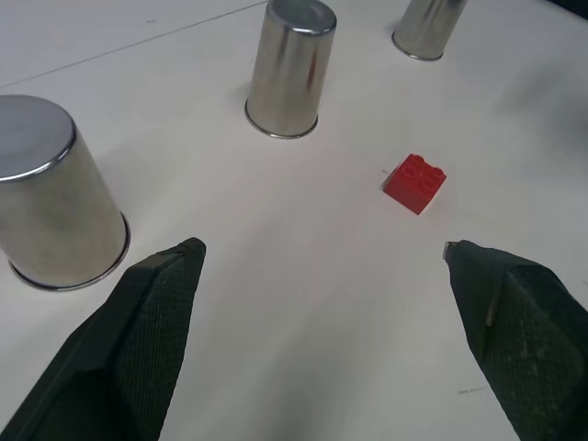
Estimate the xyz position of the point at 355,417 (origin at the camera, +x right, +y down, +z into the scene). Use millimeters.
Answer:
(29, 94, 173)

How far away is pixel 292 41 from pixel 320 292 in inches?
6.10

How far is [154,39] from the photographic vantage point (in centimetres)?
30.8

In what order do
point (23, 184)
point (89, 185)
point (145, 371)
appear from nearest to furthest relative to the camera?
point (145, 371)
point (23, 184)
point (89, 185)

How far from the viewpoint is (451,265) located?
0.323 feet

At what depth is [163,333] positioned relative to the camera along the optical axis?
0.239 feet

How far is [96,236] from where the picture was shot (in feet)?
0.562

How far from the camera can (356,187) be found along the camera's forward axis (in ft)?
0.846

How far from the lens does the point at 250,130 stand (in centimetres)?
27.1

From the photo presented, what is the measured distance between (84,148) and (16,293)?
0.089m

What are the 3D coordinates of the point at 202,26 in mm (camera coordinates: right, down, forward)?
(-84, -181, 332)

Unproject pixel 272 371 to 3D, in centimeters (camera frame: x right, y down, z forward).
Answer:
(-1.1, 7.3, 17.7)

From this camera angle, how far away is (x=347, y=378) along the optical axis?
182mm

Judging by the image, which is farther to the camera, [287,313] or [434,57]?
[434,57]

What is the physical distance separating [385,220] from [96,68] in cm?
24.6

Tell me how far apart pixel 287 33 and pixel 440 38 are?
0.714ft

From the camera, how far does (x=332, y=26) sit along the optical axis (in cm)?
22.9

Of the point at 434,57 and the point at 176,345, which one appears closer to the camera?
the point at 176,345

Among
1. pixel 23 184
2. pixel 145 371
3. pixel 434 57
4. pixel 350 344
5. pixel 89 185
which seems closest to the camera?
pixel 145 371

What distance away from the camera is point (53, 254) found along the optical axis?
16.0 centimetres

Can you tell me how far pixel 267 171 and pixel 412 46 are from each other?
0.767 ft

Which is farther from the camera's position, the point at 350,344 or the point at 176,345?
the point at 350,344

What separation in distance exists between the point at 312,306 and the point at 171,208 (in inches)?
4.07
